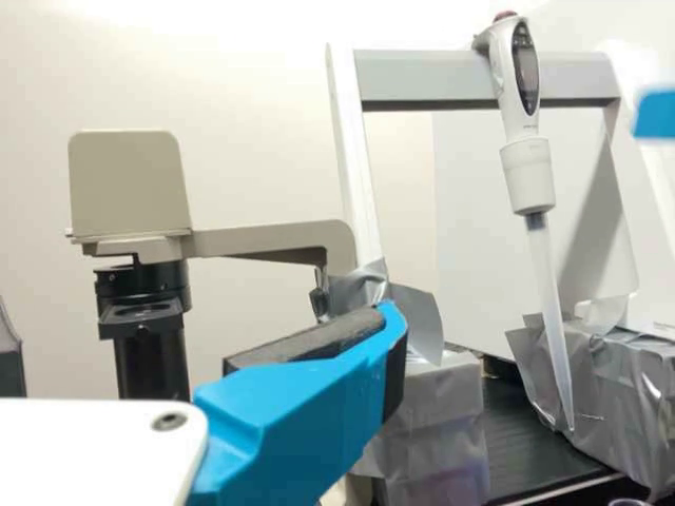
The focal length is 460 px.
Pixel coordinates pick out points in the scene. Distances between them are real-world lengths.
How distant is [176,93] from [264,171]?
0.245m

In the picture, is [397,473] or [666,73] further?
[666,73]

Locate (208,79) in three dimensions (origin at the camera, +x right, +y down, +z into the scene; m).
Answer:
(-0.284, -0.383, 1.018)

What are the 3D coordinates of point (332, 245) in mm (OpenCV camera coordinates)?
(-4, -6, 339)

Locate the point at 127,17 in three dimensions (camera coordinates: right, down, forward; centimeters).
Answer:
(-44.0, -49.5, 97.3)

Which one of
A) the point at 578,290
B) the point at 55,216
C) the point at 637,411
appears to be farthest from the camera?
the point at 55,216

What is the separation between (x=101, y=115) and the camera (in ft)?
3.175

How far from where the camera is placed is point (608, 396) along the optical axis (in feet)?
1.353

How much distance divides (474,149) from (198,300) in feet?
2.362

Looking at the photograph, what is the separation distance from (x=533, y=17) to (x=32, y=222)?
3.136ft

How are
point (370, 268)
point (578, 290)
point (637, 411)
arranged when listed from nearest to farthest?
point (370, 268), point (637, 411), point (578, 290)

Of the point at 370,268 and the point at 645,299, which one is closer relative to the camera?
the point at 370,268

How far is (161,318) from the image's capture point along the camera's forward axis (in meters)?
0.256

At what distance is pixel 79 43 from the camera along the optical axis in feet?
3.131

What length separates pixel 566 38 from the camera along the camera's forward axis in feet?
1.659

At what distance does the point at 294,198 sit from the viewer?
1064mm

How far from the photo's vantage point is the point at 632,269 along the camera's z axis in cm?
45.3

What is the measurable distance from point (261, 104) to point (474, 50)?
0.717 meters

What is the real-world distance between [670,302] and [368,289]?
10.69 inches

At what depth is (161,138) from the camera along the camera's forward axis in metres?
0.305

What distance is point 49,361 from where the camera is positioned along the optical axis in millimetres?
951

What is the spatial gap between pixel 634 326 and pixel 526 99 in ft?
0.781

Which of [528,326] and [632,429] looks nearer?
[632,429]
